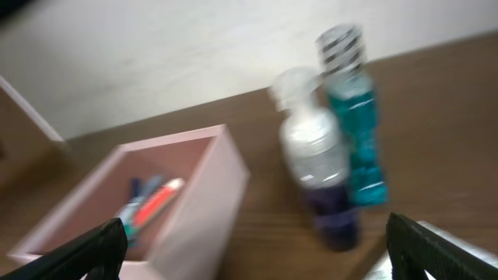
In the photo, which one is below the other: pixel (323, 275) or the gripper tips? pixel (323, 275)
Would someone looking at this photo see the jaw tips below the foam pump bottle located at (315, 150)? yes
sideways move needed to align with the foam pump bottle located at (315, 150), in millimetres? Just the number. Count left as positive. -49
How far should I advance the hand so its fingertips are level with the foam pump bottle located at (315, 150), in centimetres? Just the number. 9.1
